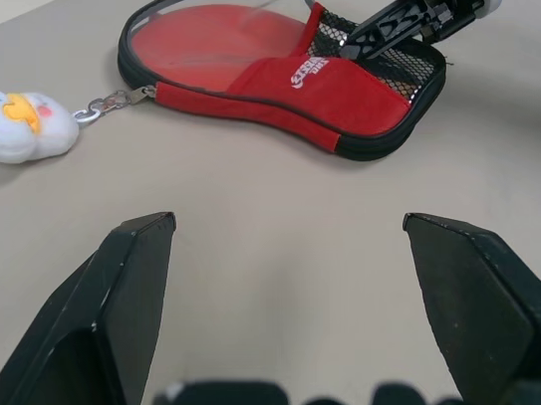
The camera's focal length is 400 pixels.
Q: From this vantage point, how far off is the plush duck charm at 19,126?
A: 228 mm
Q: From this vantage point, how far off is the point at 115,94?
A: 302 mm
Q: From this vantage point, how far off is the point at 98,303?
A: 61 mm
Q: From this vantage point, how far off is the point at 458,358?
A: 78 mm
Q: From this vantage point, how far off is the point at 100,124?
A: 280 mm
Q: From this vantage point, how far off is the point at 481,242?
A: 74 mm
